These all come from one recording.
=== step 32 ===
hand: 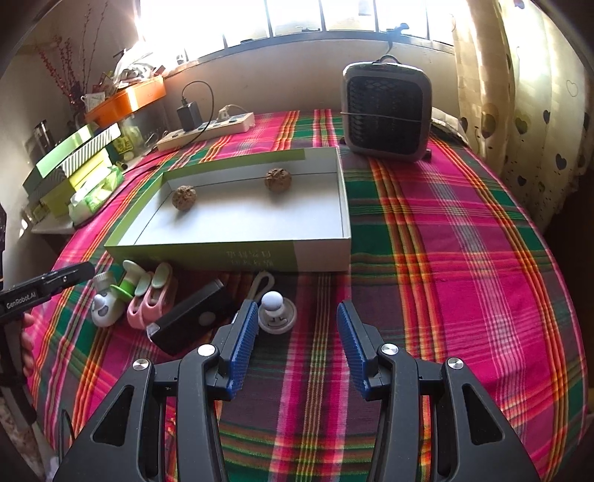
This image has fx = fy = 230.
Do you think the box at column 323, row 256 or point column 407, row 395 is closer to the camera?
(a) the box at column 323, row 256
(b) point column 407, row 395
b
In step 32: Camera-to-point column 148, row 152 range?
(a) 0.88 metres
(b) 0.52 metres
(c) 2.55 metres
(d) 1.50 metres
b
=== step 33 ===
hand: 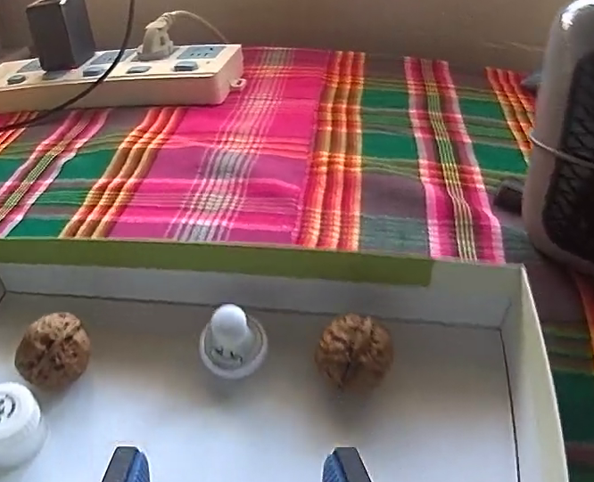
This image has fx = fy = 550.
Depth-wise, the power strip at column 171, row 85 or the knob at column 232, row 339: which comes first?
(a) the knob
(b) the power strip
a
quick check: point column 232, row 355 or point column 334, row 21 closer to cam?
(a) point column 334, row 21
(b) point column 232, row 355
b
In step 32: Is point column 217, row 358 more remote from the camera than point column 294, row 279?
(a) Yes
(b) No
b
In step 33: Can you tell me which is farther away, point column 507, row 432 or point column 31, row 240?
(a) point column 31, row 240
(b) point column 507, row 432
a
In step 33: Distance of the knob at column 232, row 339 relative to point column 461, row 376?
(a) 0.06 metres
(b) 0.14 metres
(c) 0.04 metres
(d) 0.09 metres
d
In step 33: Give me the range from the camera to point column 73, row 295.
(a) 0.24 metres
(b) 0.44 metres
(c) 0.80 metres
a
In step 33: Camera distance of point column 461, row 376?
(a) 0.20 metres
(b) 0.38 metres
a
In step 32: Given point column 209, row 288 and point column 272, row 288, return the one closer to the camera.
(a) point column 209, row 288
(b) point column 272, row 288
a
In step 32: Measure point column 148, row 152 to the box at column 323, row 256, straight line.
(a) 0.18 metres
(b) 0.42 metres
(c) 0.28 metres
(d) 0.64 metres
d
